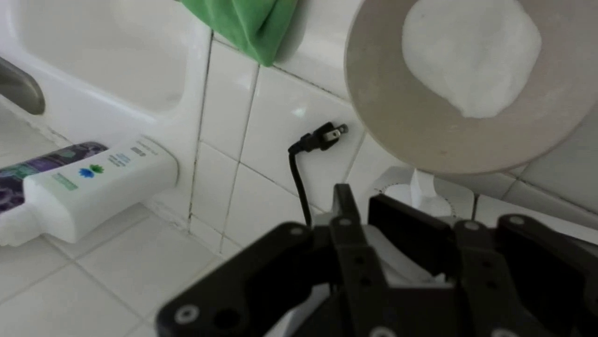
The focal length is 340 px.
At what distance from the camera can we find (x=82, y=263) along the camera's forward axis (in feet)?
1.240

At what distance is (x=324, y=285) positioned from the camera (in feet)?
0.421

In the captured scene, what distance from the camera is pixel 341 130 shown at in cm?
28.0

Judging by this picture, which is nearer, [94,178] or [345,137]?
[345,137]

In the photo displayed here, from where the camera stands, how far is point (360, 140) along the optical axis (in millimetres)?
286

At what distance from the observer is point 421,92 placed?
23.3 cm

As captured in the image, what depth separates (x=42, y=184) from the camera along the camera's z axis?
315 mm

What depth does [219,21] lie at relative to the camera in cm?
28.8

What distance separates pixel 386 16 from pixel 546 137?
10.9 centimetres

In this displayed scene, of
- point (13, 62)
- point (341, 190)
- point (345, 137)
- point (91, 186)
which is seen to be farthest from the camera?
point (13, 62)

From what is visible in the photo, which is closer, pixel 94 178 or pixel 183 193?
pixel 94 178

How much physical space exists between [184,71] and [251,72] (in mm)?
86

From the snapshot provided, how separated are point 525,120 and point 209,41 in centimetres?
26.6

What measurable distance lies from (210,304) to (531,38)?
0.215 m

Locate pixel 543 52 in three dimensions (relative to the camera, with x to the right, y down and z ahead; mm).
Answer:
(135, -65, 190)

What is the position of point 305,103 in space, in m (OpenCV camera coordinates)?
(0.005, -0.057, 0.298)

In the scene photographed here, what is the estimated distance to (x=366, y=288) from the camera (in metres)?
0.086

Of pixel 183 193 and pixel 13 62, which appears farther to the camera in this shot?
pixel 13 62

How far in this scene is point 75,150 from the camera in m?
0.452

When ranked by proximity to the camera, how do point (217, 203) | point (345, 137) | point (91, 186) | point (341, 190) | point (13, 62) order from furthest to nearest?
point (13, 62) → point (217, 203) → point (91, 186) → point (345, 137) → point (341, 190)

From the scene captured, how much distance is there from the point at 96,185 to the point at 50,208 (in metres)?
0.043

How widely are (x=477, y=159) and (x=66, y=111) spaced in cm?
52.8

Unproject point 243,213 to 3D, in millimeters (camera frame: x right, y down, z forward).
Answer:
(-65, 51, 390)
